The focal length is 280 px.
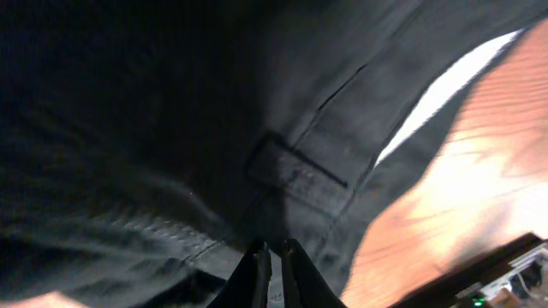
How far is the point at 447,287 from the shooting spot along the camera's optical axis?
13.74 inches

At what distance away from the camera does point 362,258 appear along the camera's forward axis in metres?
0.224

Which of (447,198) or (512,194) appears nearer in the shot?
(447,198)

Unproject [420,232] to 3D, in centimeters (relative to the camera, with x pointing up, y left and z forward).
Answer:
(-7.0, -13.0, 24.8)

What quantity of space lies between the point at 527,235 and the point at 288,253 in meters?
0.520

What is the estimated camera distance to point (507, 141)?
23.3 centimetres

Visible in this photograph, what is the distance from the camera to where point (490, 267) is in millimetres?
375

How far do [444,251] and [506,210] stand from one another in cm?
9.9

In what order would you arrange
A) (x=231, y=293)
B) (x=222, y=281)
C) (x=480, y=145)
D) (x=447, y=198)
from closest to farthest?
(x=231, y=293) < (x=222, y=281) < (x=480, y=145) < (x=447, y=198)

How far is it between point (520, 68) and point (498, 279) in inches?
12.04

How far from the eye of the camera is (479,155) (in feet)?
0.729

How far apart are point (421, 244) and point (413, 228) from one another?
0.038 meters

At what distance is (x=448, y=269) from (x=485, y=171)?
0.518 feet

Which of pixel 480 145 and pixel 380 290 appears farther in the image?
pixel 380 290

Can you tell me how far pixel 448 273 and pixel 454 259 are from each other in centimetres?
3.0

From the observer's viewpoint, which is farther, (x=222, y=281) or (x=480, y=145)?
(x=480, y=145)

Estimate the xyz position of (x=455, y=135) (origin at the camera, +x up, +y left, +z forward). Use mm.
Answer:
(13, -126, 192)

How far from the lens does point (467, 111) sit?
0.184 metres

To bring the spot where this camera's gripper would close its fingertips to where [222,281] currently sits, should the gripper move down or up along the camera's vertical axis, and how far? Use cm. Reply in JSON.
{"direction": "down", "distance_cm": 2.0}

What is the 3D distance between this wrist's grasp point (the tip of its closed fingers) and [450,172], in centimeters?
18.4

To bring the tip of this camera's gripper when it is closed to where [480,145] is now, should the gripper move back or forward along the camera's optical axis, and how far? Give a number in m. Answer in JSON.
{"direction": "forward", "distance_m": 0.119}

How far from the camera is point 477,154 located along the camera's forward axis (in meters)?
0.221

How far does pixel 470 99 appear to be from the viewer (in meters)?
0.178

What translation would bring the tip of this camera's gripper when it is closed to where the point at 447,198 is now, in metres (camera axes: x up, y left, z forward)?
(-0.004, -0.148, 0.142)

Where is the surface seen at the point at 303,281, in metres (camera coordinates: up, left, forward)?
(-0.029, -0.006, 0.064)

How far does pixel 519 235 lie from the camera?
1.329 ft

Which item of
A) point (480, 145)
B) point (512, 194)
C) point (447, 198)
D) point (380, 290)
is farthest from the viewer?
point (512, 194)
